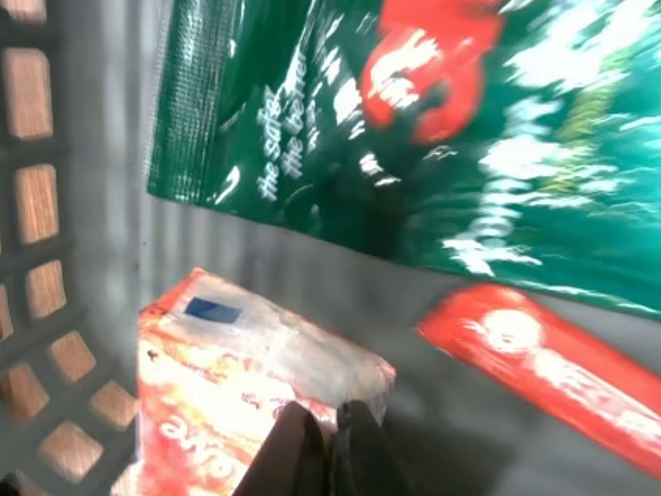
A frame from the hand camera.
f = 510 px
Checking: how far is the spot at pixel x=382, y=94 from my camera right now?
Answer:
approximately 13.6 centimeters
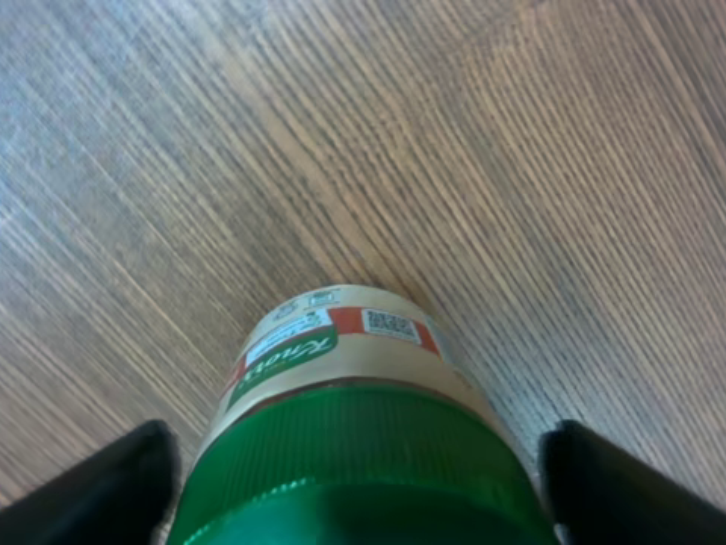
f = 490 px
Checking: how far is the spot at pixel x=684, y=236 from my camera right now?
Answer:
approximately 14.7 centimeters
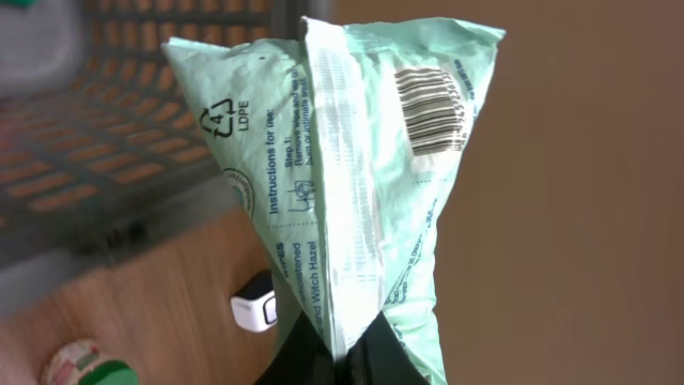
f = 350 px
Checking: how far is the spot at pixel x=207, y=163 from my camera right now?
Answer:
approximately 19.3 centimeters
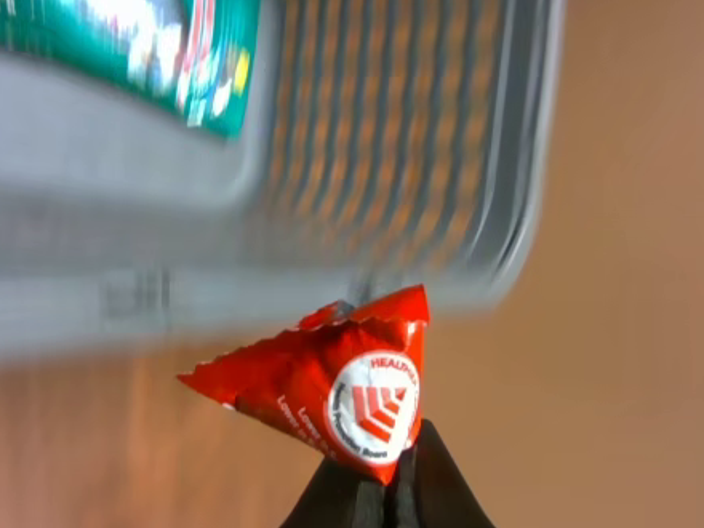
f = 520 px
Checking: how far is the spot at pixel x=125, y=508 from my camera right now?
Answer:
approximately 44.9 centimeters
